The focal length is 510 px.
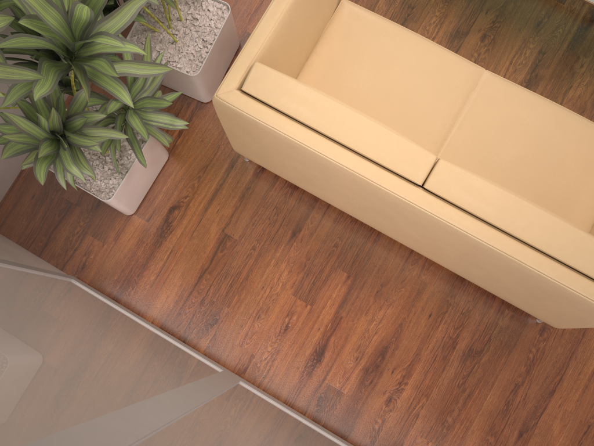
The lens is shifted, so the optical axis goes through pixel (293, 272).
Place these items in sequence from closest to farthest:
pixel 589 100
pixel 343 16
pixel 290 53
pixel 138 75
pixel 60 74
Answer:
pixel 60 74 < pixel 138 75 < pixel 290 53 < pixel 343 16 < pixel 589 100

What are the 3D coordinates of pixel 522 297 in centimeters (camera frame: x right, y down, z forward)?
(101, 11, 225)

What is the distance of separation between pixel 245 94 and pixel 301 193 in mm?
832

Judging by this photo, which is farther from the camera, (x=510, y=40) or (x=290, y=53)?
(x=510, y=40)

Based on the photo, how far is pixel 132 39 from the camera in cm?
260

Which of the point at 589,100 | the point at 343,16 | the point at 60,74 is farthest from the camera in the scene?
the point at 589,100

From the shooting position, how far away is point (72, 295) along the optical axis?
2.29 meters

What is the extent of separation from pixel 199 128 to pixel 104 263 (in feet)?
2.98

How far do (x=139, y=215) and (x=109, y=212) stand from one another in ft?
0.56

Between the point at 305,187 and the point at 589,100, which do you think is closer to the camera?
the point at 305,187

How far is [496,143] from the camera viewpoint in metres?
2.32

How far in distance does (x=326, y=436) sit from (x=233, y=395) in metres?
0.56

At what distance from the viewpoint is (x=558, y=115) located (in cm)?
231

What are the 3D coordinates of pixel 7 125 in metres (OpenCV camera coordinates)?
(-0.95, -0.49, 1.70)

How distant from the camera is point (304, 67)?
2.44 m

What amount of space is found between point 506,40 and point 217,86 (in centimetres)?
161

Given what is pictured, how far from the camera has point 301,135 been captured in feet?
6.48

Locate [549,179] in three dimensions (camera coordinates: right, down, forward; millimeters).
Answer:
(1141, -417, 2283)

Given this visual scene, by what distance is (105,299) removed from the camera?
2632 mm

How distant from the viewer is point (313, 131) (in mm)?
1985

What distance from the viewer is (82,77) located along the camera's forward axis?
1.55m

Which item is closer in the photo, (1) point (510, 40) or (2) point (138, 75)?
(2) point (138, 75)

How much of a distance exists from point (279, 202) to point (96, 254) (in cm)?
104
